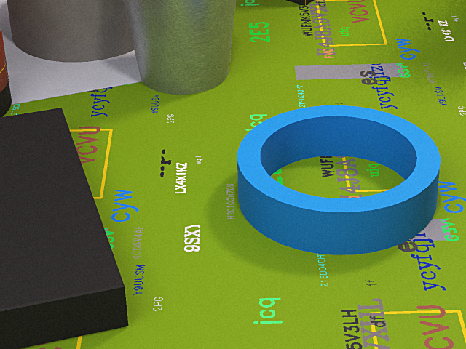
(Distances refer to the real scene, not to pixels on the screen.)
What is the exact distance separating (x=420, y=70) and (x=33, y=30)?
0.233m

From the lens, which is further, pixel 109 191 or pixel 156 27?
pixel 156 27

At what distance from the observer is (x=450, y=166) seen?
1.965 ft

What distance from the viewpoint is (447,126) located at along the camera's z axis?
0.633 m

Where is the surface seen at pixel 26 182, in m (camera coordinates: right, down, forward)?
(-0.098, 0.004, 0.554)

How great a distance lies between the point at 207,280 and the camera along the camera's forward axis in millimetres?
524

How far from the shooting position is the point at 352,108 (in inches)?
23.76

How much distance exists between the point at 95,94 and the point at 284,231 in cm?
18.3

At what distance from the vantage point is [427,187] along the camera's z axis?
21.29 inches

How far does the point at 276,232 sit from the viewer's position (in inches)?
21.44

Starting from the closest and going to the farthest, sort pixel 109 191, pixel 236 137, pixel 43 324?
1. pixel 43 324
2. pixel 109 191
3. pixel 236 137

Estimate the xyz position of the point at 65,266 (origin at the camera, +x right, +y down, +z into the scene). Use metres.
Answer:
(-0.072, 0.039, 0.498)

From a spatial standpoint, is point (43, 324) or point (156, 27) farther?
point (156, 27)

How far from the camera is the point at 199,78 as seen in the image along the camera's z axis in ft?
2.184

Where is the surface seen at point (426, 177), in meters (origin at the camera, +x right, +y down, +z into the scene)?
(0.091, 0.002, 0.547)

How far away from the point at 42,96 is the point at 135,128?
68mm

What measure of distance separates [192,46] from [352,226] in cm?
17.2

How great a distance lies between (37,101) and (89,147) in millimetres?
63

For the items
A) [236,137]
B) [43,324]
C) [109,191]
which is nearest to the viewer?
[43,324]

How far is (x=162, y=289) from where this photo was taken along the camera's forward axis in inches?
20.45

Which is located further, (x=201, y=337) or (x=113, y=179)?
(x=113, y=179)

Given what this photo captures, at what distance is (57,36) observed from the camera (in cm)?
69.9

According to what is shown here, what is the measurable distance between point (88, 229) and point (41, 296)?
0.049 meters
